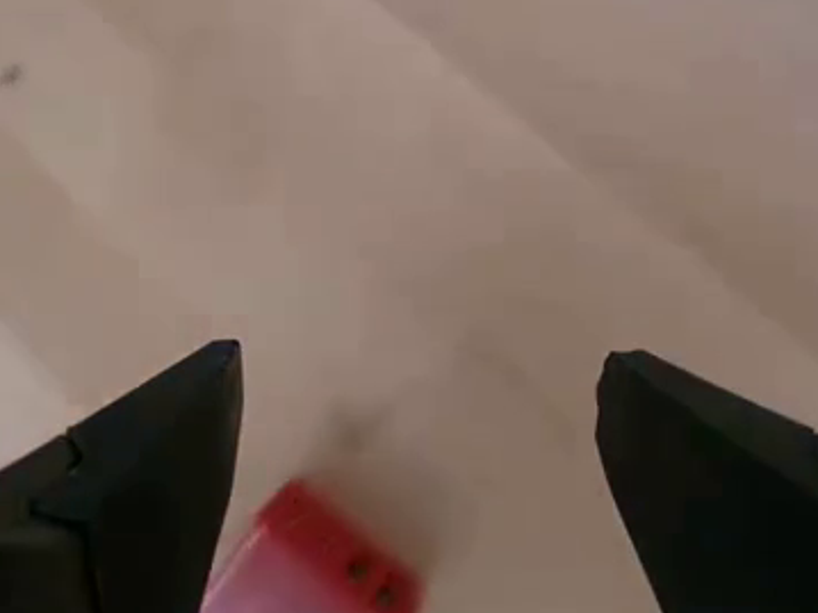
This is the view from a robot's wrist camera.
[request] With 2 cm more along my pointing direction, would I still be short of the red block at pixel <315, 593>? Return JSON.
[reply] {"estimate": true}
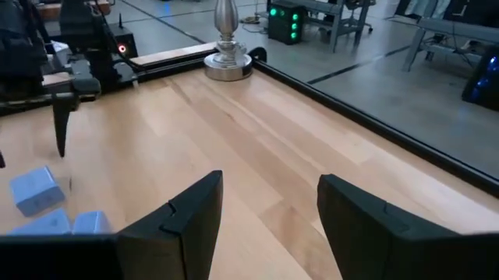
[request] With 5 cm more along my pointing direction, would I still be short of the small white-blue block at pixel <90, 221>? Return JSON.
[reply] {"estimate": true}
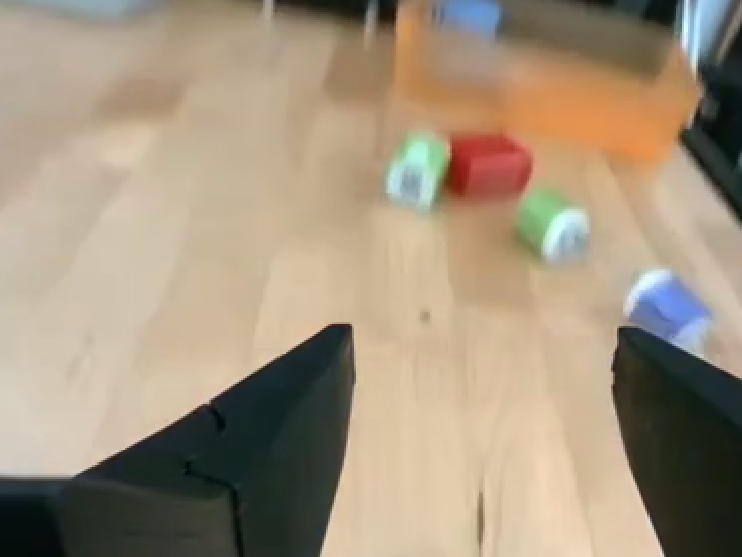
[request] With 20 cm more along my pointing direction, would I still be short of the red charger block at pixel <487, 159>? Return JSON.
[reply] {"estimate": true}
